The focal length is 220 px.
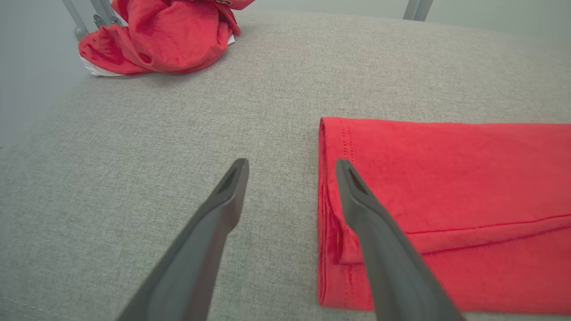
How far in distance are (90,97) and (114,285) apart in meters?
0.18

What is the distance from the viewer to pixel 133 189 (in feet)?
0.49

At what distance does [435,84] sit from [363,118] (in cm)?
9.7

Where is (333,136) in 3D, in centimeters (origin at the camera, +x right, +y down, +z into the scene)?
(3.4, -1.2, 15.6)

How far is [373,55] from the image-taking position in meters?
0.25

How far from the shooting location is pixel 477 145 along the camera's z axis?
155 millimetres

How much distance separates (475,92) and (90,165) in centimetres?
34.4

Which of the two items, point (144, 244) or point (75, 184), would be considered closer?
point (144, 244)

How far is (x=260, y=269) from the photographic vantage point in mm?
123

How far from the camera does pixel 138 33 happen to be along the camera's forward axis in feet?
0.60

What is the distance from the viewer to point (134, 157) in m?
0.17

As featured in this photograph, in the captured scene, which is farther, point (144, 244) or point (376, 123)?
point (376, 123)

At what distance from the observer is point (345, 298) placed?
10.9 cm

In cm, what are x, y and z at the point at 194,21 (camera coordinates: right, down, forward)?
(-9.4, -13.7, 22.3)

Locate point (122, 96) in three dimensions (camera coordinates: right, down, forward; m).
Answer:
(-0.159, -0.056, 0.209)

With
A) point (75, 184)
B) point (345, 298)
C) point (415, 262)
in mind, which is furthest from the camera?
point (75, 184)

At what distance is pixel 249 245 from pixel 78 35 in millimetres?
888

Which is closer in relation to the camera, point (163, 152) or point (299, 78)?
point (163, 152)

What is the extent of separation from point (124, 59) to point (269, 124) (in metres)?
0.18

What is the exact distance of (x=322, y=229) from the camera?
0.13 m

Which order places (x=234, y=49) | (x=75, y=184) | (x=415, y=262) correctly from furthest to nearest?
1. (x=234, y=49)
2. (x=75, y=184)
3. (x=415, y=262)

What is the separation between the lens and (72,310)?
11.2cm

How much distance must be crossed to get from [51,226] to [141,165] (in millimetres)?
66
